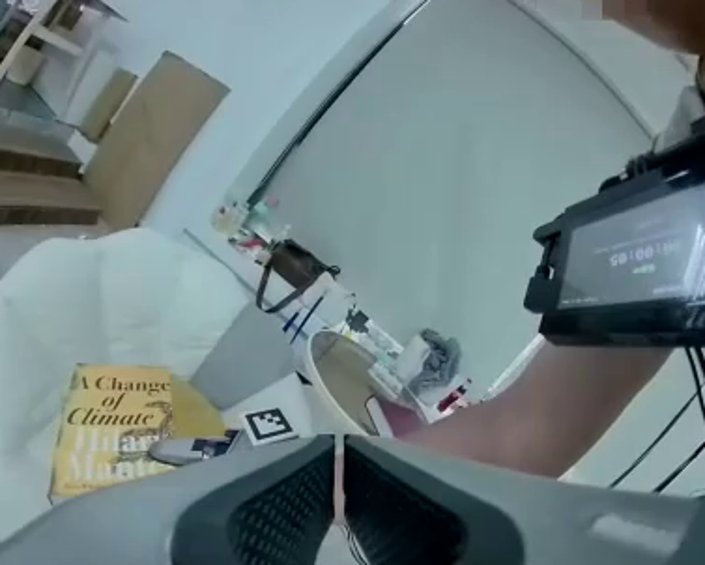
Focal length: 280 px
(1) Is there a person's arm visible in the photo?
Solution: Yes, on the right
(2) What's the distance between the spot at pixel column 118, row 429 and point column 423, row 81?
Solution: About 6.2 ft.
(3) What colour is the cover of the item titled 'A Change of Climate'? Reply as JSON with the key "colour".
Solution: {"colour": "yellow"}
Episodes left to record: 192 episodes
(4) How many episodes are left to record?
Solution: 192 episodes
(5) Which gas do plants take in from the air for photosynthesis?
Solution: Carbon dioxide
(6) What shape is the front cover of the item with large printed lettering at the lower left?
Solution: Rectangular
